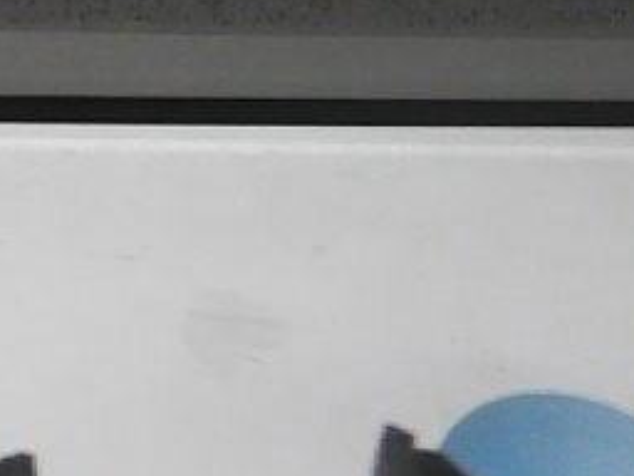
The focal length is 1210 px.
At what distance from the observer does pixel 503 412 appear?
0.357 m

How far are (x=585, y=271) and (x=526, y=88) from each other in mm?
104

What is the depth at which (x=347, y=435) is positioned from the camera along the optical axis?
0.444 meters

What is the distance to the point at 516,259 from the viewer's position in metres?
0.519

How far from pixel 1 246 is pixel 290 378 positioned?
13.8cm

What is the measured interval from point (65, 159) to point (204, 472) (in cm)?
18.4

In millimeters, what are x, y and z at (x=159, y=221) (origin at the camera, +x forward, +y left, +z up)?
(518, 68, 7)

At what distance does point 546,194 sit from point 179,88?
172mm

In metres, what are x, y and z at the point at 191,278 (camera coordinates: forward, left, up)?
(0.495, 0.051, -0.017)

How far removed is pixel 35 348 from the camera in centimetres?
46.0

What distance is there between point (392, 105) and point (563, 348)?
15.4 cm

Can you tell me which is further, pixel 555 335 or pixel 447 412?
pixel 555 335

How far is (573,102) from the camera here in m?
0.589

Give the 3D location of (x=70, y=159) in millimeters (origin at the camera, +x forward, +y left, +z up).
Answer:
(545, 112, 36)

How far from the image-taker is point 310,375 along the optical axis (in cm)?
46.3

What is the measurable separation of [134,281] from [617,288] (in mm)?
197

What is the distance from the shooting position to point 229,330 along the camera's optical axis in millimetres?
476

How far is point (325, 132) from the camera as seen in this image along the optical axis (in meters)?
0.573

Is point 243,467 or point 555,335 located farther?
point 555,335

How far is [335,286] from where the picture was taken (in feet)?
1.634
